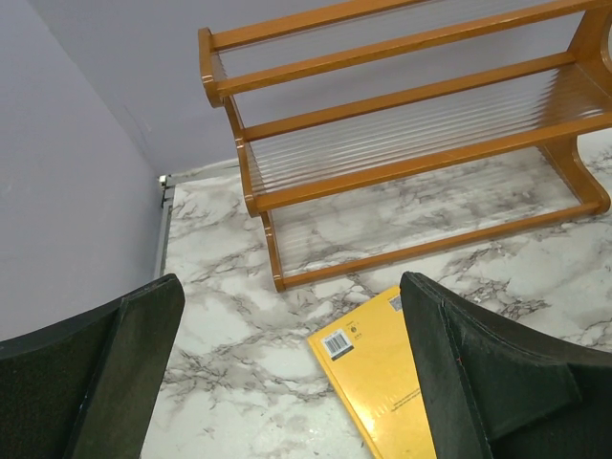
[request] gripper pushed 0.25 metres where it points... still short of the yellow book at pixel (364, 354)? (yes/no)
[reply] No
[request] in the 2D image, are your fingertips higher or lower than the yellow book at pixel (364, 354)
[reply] Higher
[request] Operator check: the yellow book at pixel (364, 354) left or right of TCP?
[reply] Right
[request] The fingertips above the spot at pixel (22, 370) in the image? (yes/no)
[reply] Yes
